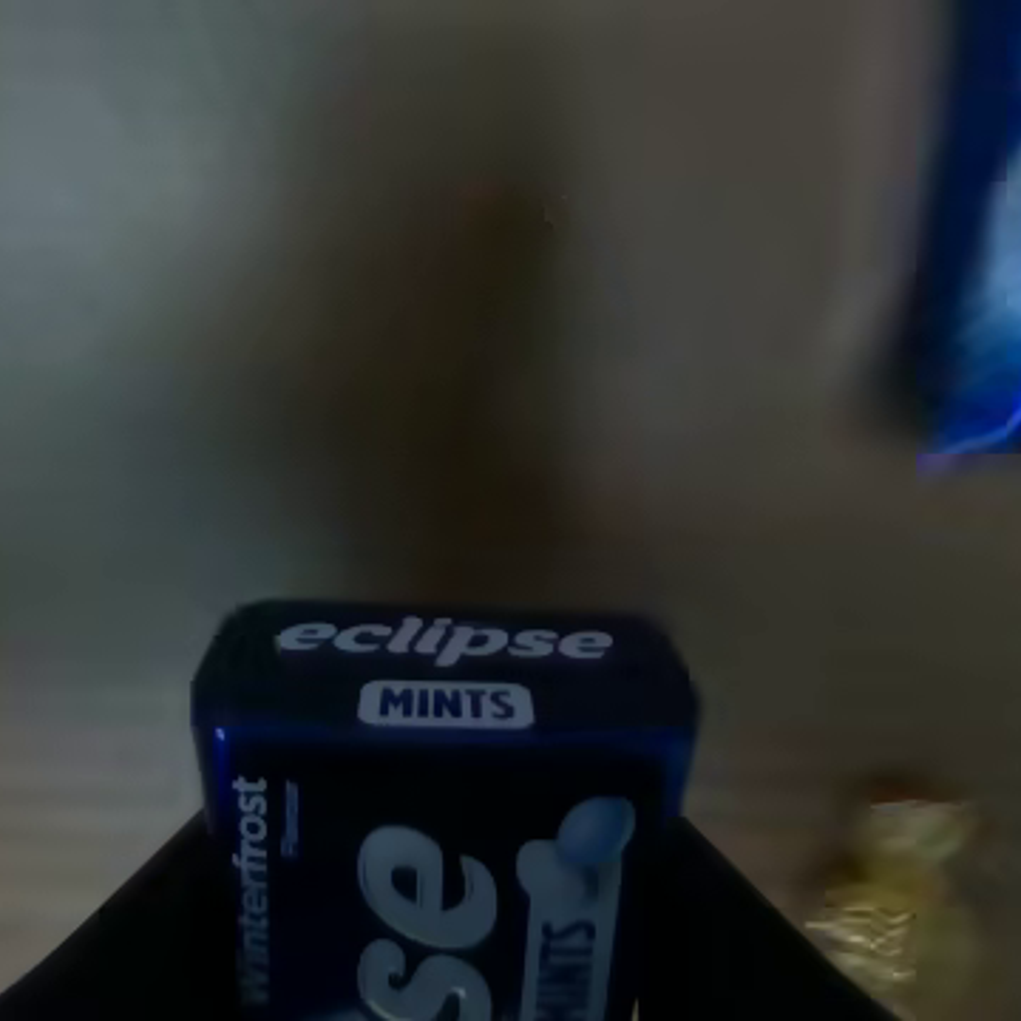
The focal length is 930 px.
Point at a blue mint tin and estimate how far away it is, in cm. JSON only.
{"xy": [443, 710], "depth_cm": 6.5}
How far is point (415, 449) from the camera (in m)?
0.130
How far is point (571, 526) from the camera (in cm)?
13.5
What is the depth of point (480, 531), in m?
0.134
